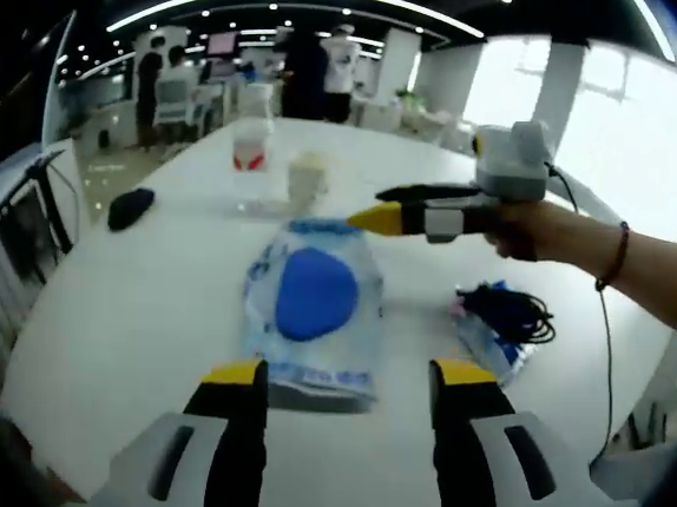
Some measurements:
The z-distance from the camera to the point at (286, 208) is 355 mm.
Relative to the camera, the bag at (490, 343) sits at a depth of 194 mm.
Seen from the camera, the point at (178, 348) lies at a depth of 165 mm.
The point at (373, 48) appears at a camera distance of 4432 mm.
The z-distance from the camera to the white bench at (136, 322) is 169 mm.
Of the point at (230, 206) and the point at (172, 136), the one with the larger depth is the point at (172, 136).
